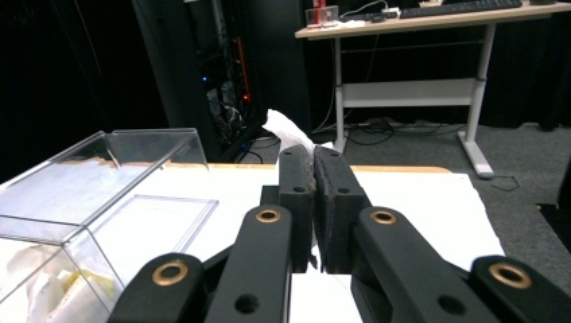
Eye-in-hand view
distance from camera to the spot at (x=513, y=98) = 170 centimeters
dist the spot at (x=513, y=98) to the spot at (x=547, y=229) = 95 centimeters
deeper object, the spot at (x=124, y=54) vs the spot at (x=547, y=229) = the spot at (x=124, y=54)
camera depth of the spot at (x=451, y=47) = 154 centimeters
